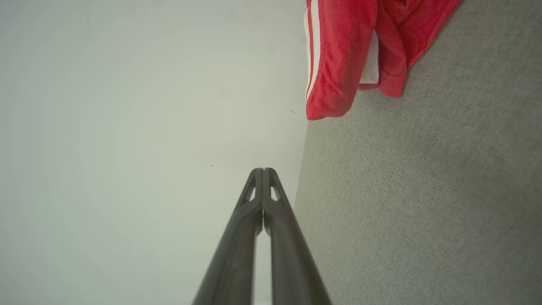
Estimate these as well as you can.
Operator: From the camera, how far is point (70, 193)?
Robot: Roughly 614 millimetres from the viewpoint.
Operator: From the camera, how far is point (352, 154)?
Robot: Roughly 232 millimetres from the viewpoint.
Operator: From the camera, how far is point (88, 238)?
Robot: Roughly 695 millimetres from the viewpoint.
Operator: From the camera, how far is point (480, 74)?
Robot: Roughly 106 millimetres from the viewpoint.
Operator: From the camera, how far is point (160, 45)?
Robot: Roughly 477 millimetres from the viewpoint.
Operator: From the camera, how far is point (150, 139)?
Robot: Roughly 575 millimetres from the viewpoint.
